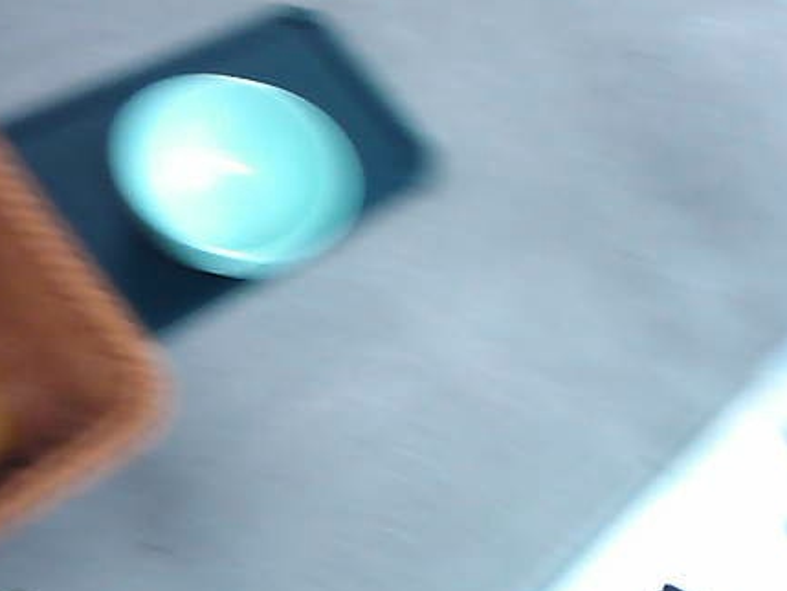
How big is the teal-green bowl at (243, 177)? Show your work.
True size ≈ 16.1 cm
Edge pixels: (108, 151), (361, 202)
Size in the image = √((361 − 108)² + (202 − 151)²) = 258 px
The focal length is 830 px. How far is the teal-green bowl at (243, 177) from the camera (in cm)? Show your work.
Depth = focal length × true size / size in the image = 830 × 16.1 / 258 = 51.8 cm
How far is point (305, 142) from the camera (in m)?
0.497
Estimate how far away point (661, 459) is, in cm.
53.9
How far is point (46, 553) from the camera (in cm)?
41.4
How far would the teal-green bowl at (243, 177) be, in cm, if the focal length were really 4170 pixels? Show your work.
Depth = focal length × true size / size in the image = 4170 × 16.1 / 258 = 260.2 cm
